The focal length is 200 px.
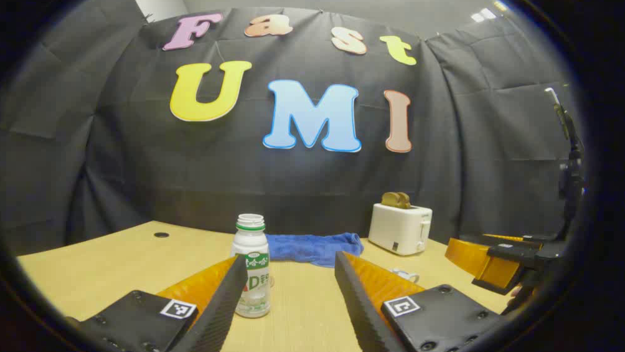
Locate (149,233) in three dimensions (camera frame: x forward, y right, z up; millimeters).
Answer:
(527, -595, -257)

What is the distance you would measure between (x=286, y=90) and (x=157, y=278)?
0.815 metres

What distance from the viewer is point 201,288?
0.268 ft

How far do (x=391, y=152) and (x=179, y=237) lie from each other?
917mm

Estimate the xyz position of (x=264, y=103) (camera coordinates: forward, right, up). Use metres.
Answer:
(0.705, -0.181, 0.317)

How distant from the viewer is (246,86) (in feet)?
2.278

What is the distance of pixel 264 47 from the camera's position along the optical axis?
712 millimetres

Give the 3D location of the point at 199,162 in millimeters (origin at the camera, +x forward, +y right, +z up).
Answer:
(668, -428, 55)

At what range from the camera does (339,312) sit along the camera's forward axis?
0.914ft

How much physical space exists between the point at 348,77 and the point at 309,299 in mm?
901

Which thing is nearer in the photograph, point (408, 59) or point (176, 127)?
point (176, 127)

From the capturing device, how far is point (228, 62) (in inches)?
26.71

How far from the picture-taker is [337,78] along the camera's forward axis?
2.500ft

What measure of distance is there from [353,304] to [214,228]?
0.747m

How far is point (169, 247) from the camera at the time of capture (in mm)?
471

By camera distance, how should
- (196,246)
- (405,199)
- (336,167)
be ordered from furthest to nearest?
(336,167) → (405,199) → (196,246)

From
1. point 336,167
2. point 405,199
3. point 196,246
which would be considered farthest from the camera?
point 336,167

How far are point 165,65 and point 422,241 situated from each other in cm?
137.5

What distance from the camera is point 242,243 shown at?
0.237 m

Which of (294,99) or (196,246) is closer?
(196,246)

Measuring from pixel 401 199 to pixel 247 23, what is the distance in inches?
46.43

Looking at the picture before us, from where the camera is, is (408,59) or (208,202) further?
(408,59)

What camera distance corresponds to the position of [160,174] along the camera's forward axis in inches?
25.16
